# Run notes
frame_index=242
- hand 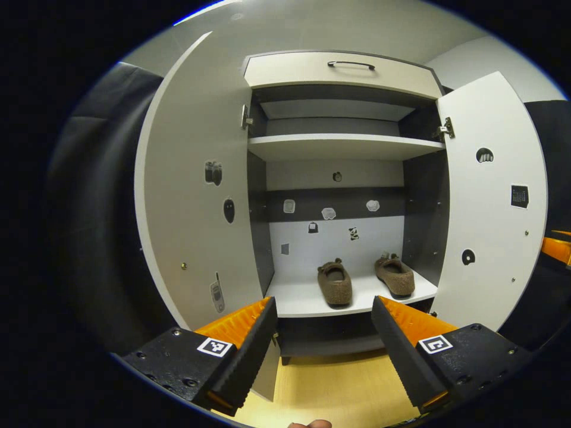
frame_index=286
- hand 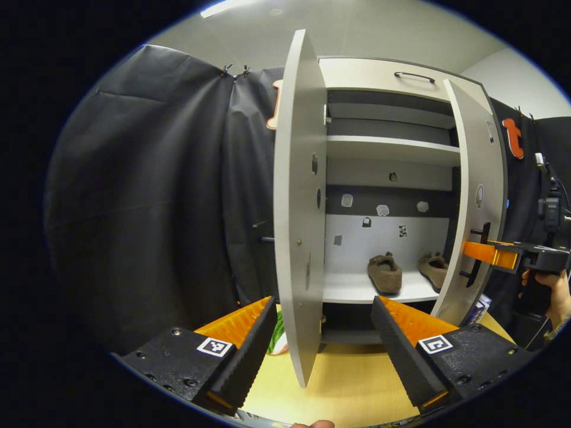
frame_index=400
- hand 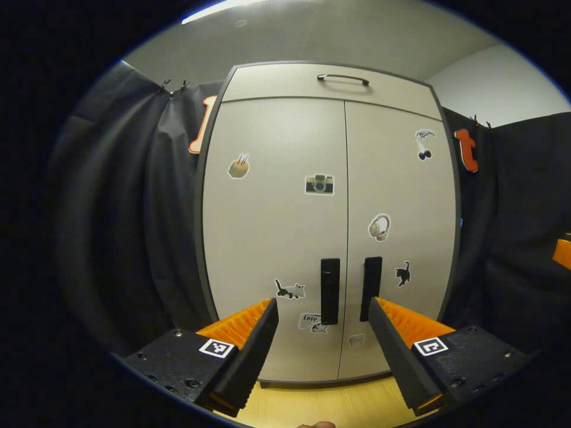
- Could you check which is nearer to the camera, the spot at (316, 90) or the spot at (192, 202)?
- the spot at (316, 90)
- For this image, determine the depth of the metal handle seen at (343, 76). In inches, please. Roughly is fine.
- around 11 in
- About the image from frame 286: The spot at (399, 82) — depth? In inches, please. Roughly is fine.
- around 12 in
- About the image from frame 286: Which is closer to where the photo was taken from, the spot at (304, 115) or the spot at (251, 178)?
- the spot at (304, 115)
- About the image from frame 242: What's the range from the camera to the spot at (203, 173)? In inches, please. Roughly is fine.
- around 9 in
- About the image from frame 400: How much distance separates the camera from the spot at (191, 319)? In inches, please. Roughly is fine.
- around 25 in
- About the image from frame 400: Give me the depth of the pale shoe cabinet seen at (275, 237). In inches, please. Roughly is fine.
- around 12 in
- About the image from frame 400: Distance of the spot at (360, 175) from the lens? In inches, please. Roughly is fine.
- around 12 in
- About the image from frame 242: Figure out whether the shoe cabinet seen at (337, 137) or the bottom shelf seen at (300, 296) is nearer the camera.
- the shoe cabinet
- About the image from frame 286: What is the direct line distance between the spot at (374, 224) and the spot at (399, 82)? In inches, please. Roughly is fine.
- around 21 in
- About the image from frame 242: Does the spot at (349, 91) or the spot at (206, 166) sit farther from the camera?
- the spot at (349, 91)
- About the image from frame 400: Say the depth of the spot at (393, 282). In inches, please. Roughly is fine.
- around 11 in
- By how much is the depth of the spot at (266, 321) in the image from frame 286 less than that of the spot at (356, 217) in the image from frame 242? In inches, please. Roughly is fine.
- 20 in
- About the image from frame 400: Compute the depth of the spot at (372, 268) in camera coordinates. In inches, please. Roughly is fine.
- around 10 in
